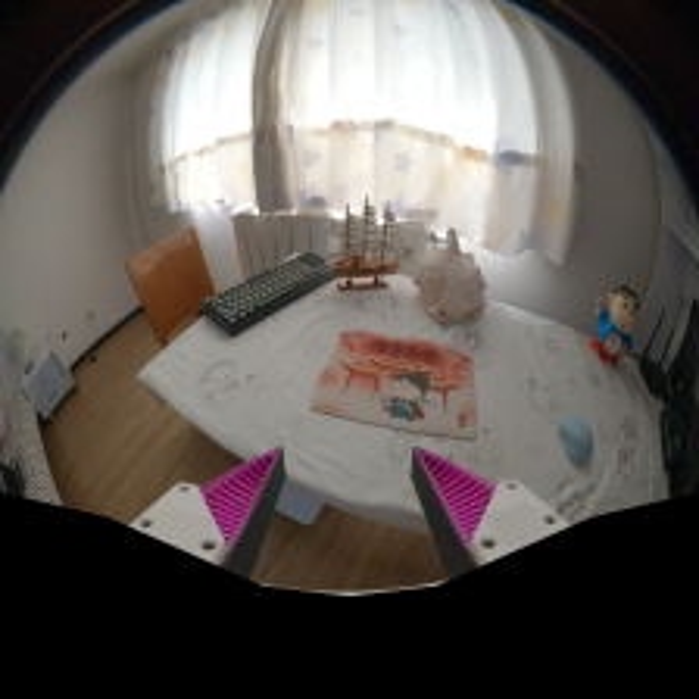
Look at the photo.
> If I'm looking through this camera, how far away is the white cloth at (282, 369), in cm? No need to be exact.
~46cm
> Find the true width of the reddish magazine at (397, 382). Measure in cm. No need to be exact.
~26cm
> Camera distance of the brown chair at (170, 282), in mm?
~861mm
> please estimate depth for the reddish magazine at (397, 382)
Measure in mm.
~447mm
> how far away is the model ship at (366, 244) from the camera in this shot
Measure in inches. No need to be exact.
~24in
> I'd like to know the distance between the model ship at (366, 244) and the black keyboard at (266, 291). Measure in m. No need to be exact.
~0.25m
